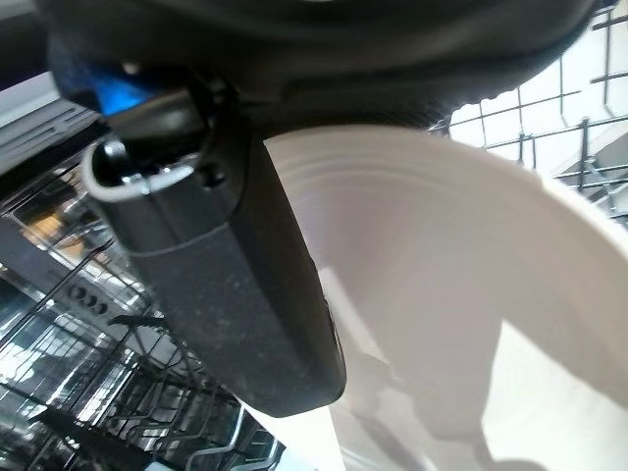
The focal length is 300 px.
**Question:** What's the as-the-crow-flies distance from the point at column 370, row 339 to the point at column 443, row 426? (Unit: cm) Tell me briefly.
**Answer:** About 6.2 centimeters apart.

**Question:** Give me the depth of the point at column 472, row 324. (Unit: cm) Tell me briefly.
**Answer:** Somewhere near 13.6 centimeters.

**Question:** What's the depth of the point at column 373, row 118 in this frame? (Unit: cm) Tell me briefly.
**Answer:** Its depth is about 8.4 centimeters.

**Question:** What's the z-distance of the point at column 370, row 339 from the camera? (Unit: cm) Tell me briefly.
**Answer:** 16.0 centimeters from the camera.

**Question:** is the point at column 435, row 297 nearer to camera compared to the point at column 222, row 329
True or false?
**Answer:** false

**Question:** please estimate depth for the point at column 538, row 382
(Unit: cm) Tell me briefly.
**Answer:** Close to 13.3 centimeters.

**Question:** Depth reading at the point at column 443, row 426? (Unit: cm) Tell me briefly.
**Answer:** Roughly 16.2 centimeters.

